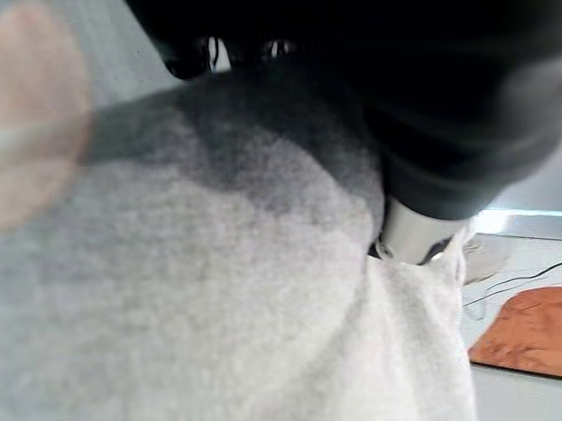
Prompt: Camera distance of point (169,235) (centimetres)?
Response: 6.1 centimetres

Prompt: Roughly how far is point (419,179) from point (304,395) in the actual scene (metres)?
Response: 0.061 metres

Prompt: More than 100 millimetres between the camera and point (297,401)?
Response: No

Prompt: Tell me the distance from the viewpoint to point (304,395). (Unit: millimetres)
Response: 69 millimetres

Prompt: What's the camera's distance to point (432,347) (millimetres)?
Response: 104 millimetres

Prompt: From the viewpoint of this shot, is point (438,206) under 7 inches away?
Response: Yes

